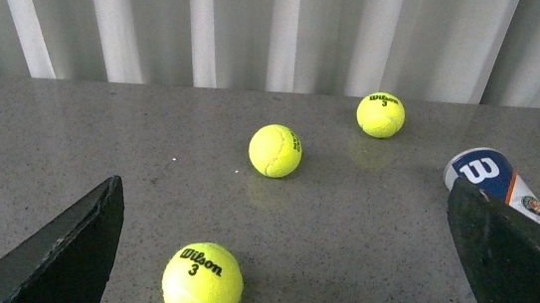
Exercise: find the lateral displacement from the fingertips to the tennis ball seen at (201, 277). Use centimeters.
4.4 cm to the left
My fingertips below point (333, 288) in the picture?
no
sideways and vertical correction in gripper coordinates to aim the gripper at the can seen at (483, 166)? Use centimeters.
21.8 cm to the right, 16.5 cm down
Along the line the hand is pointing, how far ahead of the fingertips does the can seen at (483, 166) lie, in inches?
~8.7 in
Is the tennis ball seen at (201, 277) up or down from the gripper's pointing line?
down
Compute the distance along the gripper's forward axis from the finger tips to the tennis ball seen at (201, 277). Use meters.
~0.127 m
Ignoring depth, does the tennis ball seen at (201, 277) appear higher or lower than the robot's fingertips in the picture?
lower
